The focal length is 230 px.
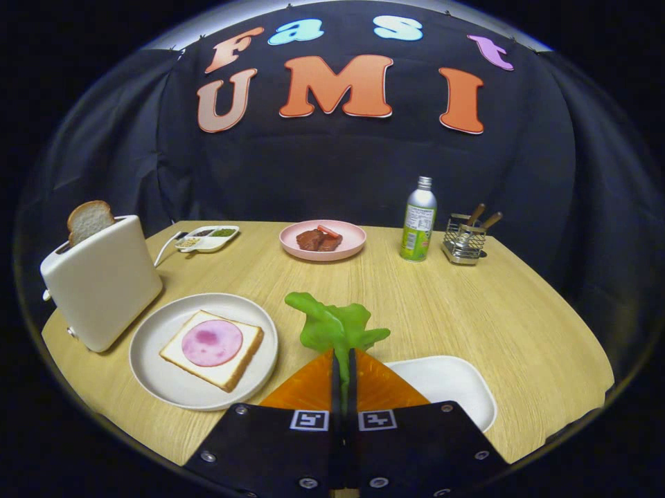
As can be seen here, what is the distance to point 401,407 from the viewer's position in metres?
0.068

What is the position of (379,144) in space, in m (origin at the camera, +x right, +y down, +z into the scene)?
(0.144, -0.379, 0.636)

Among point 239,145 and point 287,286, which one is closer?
point 287,286

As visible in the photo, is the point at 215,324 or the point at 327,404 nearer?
the point at 327,404

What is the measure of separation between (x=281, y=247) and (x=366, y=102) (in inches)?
22.55

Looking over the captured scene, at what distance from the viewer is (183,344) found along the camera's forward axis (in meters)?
0.197

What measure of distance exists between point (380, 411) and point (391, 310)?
26.8 cm

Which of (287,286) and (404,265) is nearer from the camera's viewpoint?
(287,286)

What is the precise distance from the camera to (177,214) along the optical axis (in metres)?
0.932

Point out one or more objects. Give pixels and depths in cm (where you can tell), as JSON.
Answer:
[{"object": "round white plate", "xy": [173, 377]}, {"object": "wire holder", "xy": [464, 241]}, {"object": "white tray", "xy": [450, 387], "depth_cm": 16.3}, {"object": "green bottle", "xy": [418, 221], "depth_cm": 42.8}, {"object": "small divided dish", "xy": [208, 239], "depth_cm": 54.4}, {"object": "leafy greens", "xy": [332, 321]}]

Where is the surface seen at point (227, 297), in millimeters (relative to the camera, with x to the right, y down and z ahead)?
(-149, 76, 289)

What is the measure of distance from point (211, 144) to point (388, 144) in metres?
0.701

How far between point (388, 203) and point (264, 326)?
606mm

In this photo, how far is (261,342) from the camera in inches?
9.28

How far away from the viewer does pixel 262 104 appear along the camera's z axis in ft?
2.068

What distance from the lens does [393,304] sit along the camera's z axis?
33.3 cm

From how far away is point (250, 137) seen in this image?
27.87 inches

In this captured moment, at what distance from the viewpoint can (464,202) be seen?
0.656 m
